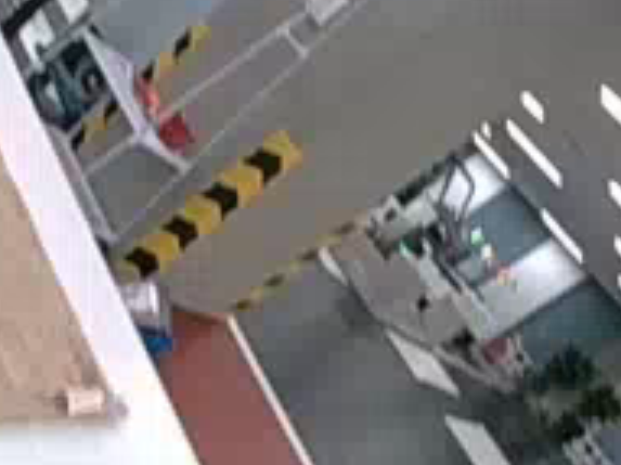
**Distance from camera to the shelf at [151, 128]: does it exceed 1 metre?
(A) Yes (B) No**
A

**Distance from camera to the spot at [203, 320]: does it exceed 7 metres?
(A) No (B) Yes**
A

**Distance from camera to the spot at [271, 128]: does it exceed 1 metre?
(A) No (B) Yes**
B

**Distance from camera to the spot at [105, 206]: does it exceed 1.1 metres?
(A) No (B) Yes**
B

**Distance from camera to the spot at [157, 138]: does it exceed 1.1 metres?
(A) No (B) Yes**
B

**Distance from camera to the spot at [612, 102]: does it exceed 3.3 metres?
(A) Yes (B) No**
A

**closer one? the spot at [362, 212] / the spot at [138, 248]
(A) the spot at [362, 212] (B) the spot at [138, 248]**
B

